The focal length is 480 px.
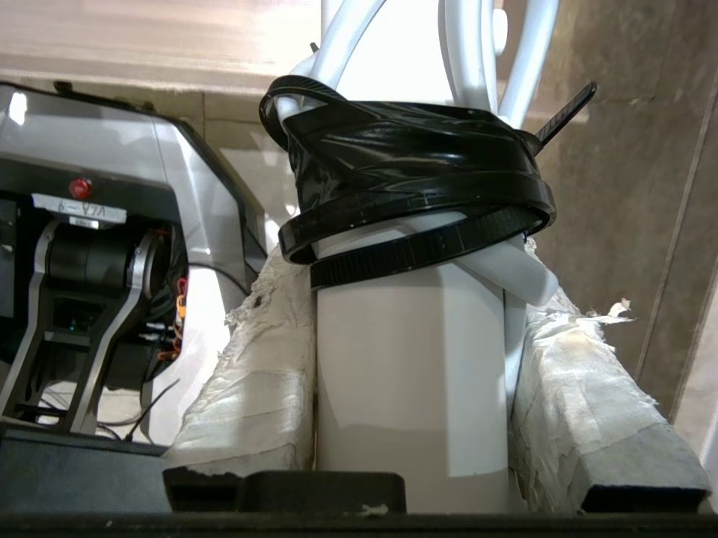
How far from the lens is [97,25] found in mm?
611

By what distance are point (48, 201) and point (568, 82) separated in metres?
0.759

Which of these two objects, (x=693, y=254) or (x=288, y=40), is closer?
(x=693, y=254)

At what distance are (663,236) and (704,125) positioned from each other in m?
0.112

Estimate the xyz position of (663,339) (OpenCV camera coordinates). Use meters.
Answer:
(0.308, 0.071, 0.480)

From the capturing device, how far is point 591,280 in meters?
0.622

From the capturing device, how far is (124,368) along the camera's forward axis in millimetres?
835

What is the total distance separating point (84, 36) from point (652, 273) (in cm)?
73.0

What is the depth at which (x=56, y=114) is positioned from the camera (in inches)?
25.44

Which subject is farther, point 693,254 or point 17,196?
point 17,196

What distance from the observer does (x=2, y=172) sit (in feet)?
2.186

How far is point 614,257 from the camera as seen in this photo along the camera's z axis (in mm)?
573

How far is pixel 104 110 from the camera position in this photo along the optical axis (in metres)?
0.649

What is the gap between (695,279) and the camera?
1.457ft

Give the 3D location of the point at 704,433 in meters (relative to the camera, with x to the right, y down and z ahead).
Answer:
(0.334, 0.159, 0.458)

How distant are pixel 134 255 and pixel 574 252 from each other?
64.8 cm

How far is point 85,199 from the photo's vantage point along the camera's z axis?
684mm

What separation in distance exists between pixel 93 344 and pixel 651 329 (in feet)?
2.538

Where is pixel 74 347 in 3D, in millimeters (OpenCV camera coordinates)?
(-456, 127, 781)

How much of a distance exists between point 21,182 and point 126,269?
180mm
